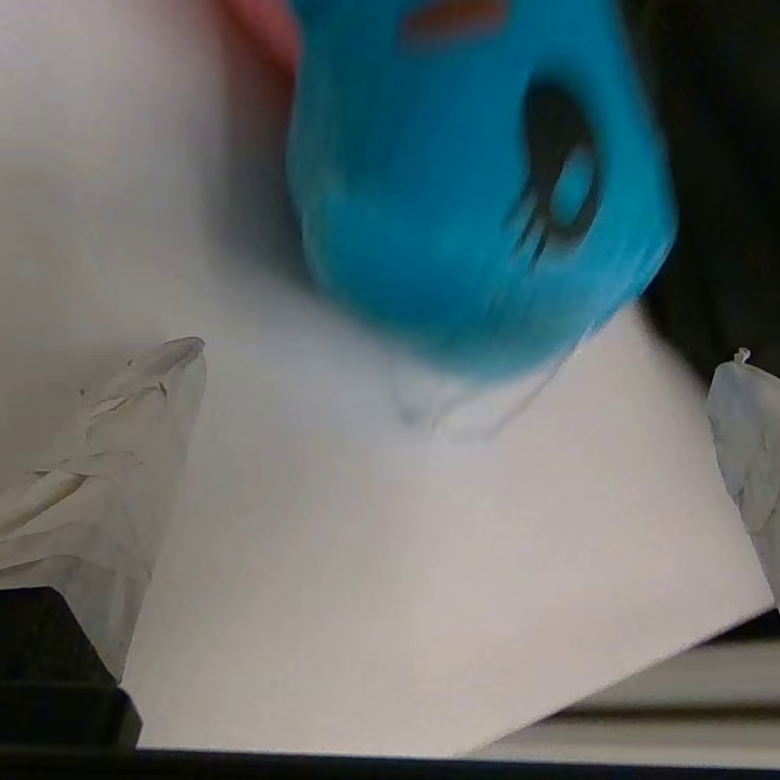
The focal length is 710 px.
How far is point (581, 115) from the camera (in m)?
0.150
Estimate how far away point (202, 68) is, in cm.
17.9
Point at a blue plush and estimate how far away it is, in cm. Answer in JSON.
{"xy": [479, 174], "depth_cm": 14.6}
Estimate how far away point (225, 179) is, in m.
0.177
